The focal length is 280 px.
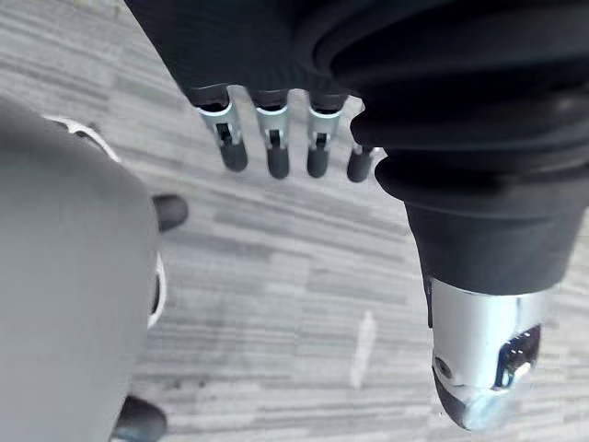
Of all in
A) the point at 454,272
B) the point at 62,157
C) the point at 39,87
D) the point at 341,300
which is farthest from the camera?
the point at 341,300

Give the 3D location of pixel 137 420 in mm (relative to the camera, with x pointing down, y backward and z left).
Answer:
(331, -481, 286)

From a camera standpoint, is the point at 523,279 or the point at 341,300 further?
the point at 341,300

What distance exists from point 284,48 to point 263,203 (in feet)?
1.786

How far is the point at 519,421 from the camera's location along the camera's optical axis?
95.9 centimetres

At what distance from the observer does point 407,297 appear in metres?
0.762

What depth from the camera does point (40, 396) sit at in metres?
0.127

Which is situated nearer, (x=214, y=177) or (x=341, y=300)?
(x=214, y=177)

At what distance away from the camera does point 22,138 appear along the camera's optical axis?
130mm

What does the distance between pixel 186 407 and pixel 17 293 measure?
1.664 ft

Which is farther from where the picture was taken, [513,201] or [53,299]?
[53,299]

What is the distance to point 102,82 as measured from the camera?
47.9 cm

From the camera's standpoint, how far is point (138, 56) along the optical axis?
504 millimetres

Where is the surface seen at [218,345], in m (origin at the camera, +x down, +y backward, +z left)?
(0.227, -0.546, 0.163)

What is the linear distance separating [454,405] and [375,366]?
0.644 m

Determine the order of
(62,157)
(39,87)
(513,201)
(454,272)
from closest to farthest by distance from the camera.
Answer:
1. (513,201)
2. (454,272)
3. (62,157)
4. (39,87)

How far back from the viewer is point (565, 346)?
111.7 centimetres

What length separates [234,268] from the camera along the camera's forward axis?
1.852ft

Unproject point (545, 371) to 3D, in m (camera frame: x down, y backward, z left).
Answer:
(0.538, -1.042, -0.932)

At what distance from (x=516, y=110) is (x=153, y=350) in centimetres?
59.4

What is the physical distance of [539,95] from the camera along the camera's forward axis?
0.120 ft

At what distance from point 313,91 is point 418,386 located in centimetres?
89.1

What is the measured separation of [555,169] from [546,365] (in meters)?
1.447
